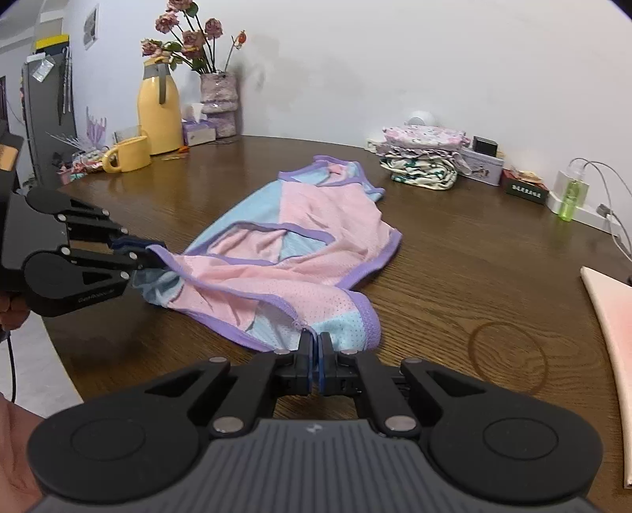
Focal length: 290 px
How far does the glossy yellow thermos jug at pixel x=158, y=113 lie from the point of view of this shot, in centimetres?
approx. 67 cm

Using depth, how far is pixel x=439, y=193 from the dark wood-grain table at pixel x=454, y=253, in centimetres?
approx. 21 cm

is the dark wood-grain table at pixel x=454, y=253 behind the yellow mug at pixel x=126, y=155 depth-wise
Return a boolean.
false

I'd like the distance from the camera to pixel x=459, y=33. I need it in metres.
approx. 0.47 m

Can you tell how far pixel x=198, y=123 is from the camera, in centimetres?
approx. 78 cm

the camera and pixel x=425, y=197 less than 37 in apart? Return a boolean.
true

